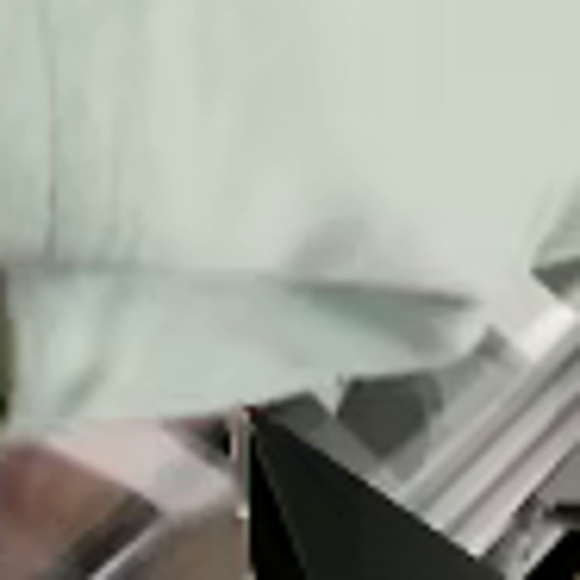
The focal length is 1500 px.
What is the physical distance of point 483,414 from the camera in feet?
1.69

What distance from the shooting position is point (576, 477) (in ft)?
1.74

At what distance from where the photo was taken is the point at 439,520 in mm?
492

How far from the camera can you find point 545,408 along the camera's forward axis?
21.22 inches

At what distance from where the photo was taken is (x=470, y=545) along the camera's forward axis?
0.50 metres

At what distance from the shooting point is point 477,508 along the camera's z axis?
0.50m

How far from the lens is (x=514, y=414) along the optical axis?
529 mm

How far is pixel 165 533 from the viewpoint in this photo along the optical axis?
32.6 cm
